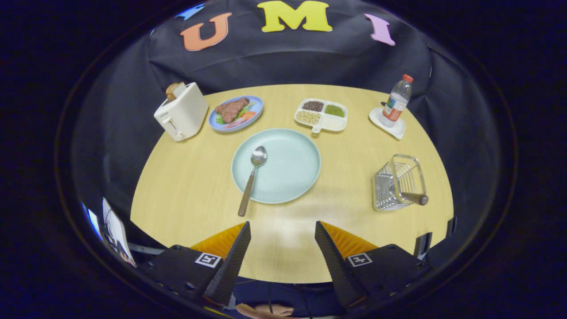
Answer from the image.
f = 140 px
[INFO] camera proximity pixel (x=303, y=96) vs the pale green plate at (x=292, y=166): the pale green plate at (x=292, y=166)
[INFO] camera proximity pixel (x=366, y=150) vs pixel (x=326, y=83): pixel (x=366, y=150)
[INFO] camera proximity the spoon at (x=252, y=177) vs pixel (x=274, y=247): pixel (x=274, y=247)
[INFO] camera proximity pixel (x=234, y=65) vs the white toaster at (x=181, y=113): the white toaster at (x=181, y=113)
